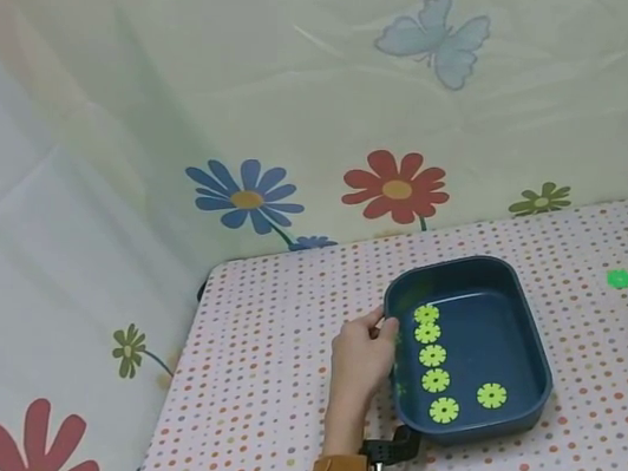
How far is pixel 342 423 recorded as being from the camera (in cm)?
53.0

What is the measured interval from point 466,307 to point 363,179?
9.47 inches

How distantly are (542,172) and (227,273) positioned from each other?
0.516 m

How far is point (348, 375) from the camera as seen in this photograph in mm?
563

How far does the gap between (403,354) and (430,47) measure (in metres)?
0.396

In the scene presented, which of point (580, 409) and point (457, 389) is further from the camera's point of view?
point (457, 389)

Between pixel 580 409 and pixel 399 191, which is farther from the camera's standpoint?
pixel 399 191

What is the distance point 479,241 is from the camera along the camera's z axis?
0.790 m

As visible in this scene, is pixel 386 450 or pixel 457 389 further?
pixel 457 389

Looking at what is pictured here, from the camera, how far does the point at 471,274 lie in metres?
0.739

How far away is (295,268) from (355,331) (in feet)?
1.011

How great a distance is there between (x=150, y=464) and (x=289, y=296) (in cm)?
29.1

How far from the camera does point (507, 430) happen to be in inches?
22.35

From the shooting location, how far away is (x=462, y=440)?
0.578 meters

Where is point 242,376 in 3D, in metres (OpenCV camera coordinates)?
(-0.090, 0.205, 0.767)

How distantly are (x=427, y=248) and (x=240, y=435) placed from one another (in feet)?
1.222

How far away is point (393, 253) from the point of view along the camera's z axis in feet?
2.782

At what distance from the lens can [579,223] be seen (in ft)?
2.462

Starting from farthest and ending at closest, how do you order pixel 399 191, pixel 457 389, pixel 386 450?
pixel 399 191
pixel 457 389
pixel 386 450

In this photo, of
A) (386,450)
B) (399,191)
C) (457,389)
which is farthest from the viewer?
(399,191)

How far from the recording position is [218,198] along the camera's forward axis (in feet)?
2.753

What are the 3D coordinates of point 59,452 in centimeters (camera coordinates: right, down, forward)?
(-24.8, 24.1, 62.4)

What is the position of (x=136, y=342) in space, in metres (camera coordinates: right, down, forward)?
(-0.218, 0.150, 0.769)
